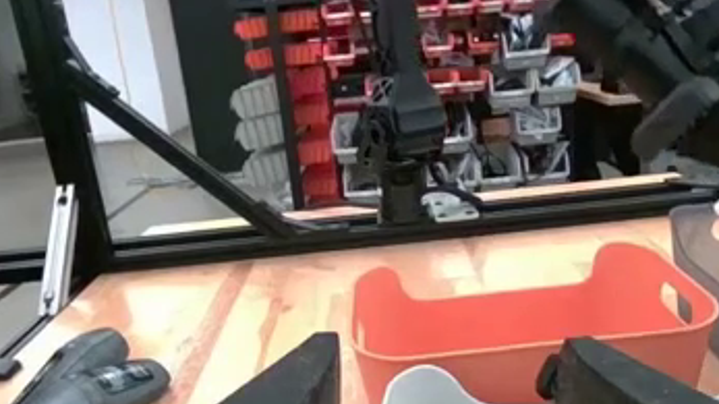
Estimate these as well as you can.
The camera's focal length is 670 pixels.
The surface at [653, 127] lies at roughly 45.6 cm from the camera.
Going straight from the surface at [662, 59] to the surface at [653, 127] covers 4.6 cm.
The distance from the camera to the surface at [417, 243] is 85.3 cm.
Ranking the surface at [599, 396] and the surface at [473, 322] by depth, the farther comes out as the surface at [473, 322].
